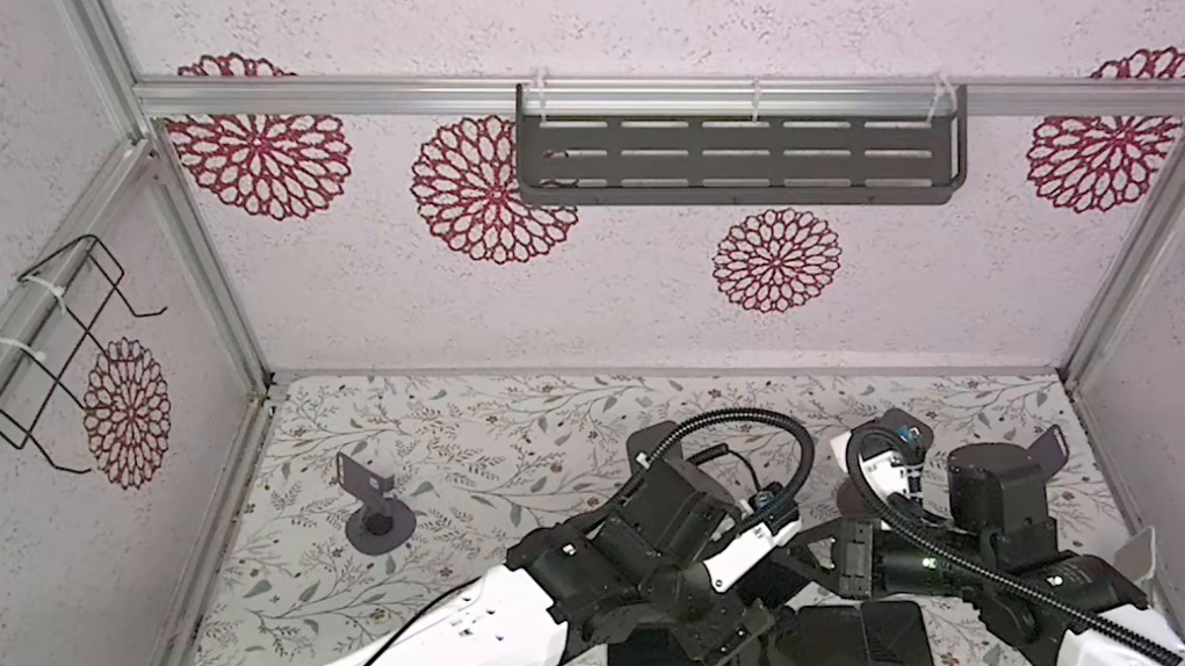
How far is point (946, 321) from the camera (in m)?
1.235
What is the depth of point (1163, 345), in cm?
110.1
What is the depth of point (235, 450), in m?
1.219
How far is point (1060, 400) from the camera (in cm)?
122.3
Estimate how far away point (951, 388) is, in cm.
123.3
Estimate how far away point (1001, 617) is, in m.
0.596
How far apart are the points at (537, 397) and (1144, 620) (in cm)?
83.3
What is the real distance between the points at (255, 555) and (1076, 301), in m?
1.136
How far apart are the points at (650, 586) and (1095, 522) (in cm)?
73.2
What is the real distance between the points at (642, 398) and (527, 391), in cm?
16.3
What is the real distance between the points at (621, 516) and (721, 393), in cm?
64.6
